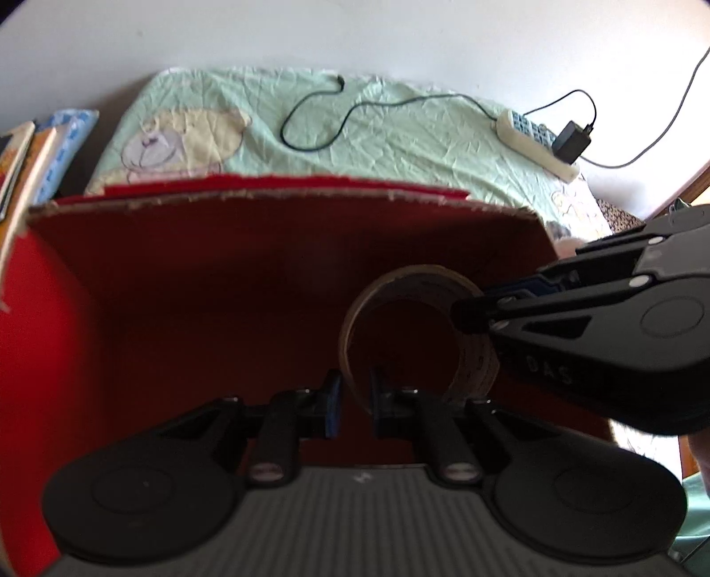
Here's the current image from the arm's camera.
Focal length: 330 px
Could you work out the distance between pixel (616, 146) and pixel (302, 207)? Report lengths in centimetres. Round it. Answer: About 94 centimetres.
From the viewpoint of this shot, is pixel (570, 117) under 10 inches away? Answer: nope
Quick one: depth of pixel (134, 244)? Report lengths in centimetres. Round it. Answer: Close to 14 centimetres.
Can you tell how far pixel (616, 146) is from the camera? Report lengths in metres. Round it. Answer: Approximately 0.64 metres.
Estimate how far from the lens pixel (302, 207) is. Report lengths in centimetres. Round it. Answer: Maybe 15 centimetres.
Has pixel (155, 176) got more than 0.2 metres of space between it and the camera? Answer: yep
